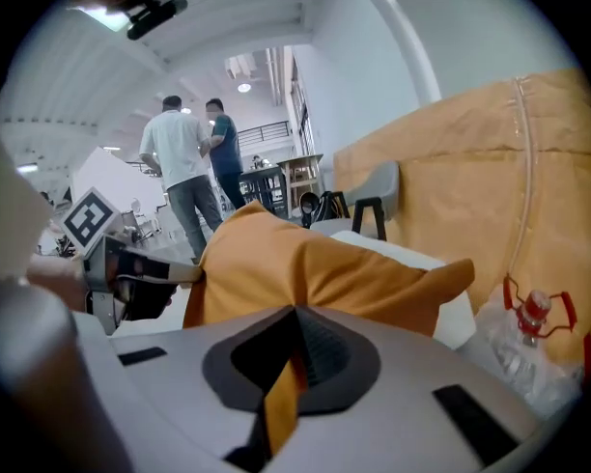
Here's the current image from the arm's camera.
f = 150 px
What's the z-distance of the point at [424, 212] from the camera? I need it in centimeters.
55.7
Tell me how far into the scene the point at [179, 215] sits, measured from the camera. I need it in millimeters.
1024
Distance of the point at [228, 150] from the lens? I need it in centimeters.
150.1
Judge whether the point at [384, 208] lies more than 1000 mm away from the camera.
No.
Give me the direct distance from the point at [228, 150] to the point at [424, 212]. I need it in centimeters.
195.5
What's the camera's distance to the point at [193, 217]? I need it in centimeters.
109.2
